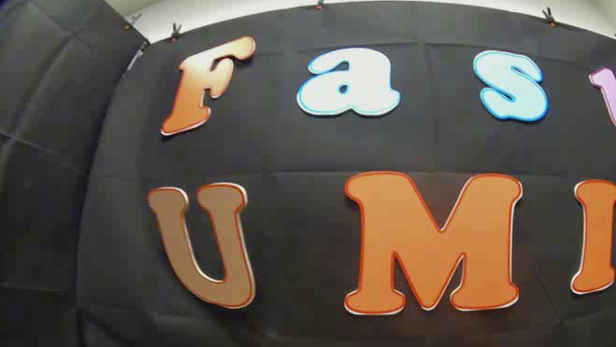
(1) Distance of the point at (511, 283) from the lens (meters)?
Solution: about 0.461 m
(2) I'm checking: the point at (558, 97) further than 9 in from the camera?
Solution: yes
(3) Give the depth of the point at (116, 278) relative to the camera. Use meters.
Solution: about 0.665 m
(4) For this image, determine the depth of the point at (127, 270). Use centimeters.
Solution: about 67.3 cm
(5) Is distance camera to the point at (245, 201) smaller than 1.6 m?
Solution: yes
